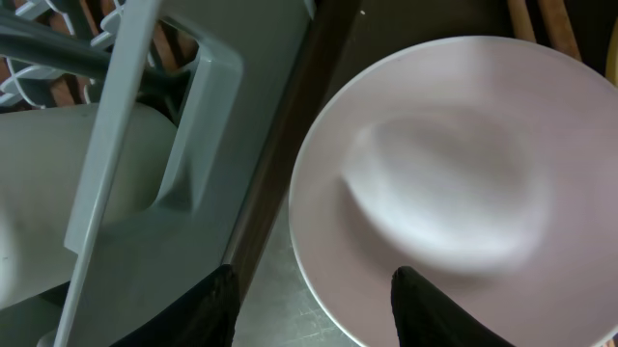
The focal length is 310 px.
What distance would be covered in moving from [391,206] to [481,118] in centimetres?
5.7

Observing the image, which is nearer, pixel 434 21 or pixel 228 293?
pixel 228 293

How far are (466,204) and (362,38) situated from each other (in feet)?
0.31

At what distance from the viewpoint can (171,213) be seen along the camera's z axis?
0.11 meters

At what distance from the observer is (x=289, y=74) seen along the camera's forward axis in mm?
146

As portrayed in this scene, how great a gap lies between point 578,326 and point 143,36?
0.499ft

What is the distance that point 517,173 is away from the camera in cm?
14.0

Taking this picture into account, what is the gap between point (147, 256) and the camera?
0.333 feet

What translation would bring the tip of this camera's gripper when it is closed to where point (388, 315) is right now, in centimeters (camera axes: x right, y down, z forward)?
(3.4, 2.7, 3.8)

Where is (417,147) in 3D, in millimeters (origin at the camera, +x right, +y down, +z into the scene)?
(51, -13, 150)

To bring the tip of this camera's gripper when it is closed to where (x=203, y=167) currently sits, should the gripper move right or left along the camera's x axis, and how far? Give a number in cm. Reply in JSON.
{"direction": "left", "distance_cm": 3.8}

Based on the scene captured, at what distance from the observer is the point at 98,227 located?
77 millimetres

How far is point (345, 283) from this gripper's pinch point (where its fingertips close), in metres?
0.05

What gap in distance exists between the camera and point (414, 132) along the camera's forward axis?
0.492 feet

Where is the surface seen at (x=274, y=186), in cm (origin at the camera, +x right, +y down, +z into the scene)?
(-1.9, 0.6, 16.0)

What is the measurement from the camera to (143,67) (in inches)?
2.79

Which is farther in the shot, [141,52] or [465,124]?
[465,124]

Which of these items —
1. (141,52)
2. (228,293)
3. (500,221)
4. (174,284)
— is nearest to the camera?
(141,52)

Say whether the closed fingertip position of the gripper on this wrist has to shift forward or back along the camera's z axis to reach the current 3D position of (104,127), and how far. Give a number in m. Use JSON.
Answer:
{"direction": "back", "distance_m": 0.023}

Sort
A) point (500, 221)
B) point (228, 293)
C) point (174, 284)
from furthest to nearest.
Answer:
point (500, 221) > point (174, 284) > point (228, 293)

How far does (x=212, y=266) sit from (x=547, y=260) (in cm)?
14.6

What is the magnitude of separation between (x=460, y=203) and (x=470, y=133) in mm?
33

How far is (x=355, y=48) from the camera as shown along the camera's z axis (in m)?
0.15

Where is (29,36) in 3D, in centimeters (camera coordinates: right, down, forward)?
(-8.7, -4.3, 9.6)

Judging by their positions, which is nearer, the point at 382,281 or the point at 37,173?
the point at 37,173

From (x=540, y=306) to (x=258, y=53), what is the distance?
139mm

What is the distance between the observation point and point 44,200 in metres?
0.09
